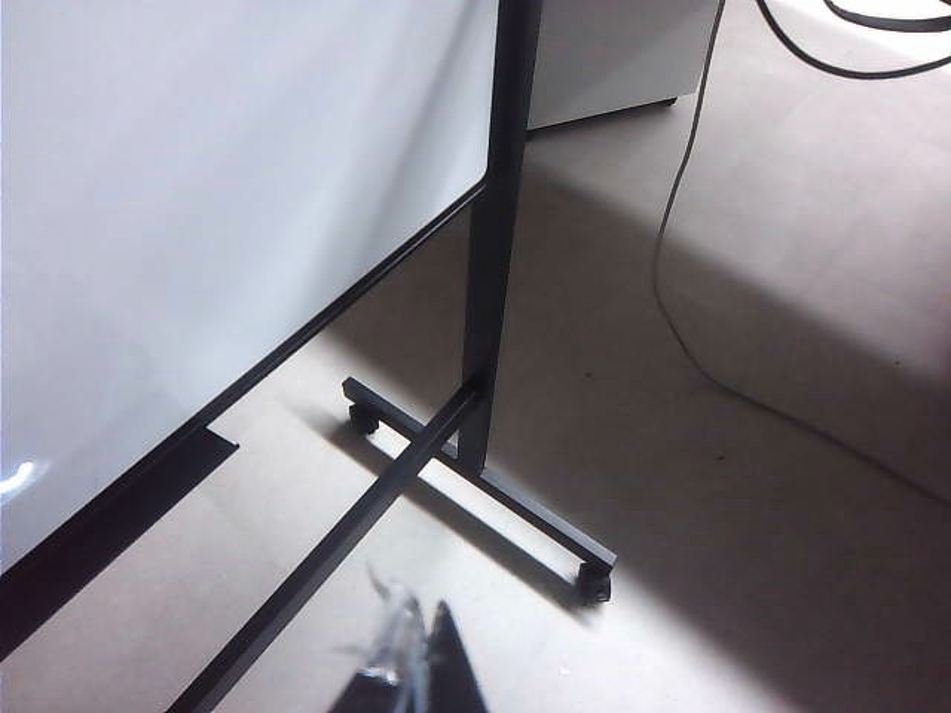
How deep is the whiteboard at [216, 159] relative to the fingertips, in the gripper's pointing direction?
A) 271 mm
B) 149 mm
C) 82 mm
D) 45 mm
A

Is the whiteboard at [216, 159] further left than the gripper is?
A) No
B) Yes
B

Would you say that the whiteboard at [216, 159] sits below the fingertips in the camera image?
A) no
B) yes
A

